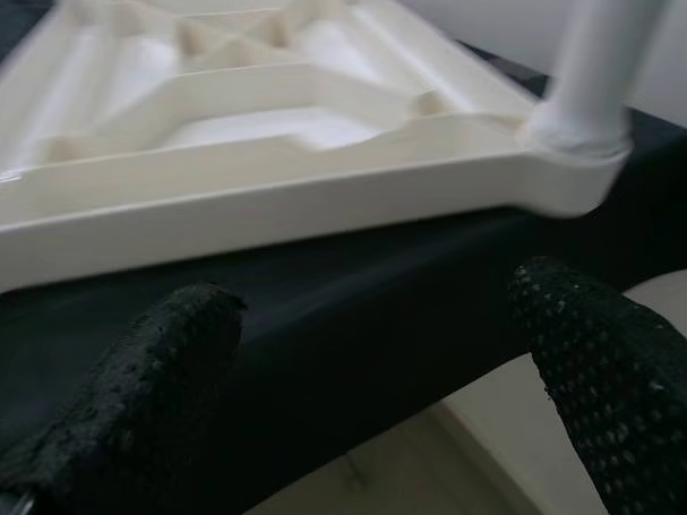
Judging from the image, how far is the spot at pixel (329, 105) from the spot at pixel (438, 250), in cm?
16.0 centimeters.
Is the spot at pixel (434, 473) more remote from the camera than the spot at pixel (593, 362)? Return a boolean.
True
The spot at pixel (438, 250) is how far from the camera, in cm?
22.5 centimeters.
How far apart are the spot at pixel (410, 46) and the spot at pixel (434, 473) in real space, point to point, in cm?
72.2 centimeters.
